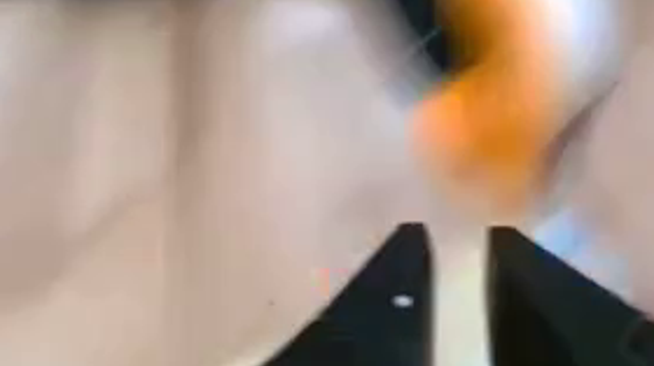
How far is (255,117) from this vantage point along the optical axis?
0.392 metres

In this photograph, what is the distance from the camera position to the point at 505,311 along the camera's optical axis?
0.089 m

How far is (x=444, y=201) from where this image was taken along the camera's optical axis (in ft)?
1.115

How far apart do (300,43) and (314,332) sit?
0.385 metres

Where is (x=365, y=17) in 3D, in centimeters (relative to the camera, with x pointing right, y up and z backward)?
(2.5, 10.3, -46.5)

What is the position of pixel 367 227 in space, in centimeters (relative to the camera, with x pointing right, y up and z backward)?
(1.8, -1.9, -33.0)

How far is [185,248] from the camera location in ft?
1.071

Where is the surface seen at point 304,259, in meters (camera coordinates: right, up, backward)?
(-0.008, -0.031, -0.318)

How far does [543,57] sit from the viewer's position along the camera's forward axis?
12.6 cm

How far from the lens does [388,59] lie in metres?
0.431

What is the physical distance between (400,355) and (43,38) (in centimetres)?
44.1

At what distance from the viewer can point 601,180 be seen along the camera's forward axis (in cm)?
34.4

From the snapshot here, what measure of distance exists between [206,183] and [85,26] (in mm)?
174

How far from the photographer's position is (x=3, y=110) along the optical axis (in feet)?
1.336

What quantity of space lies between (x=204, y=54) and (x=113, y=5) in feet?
0.295

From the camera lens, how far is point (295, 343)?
73 millimetres
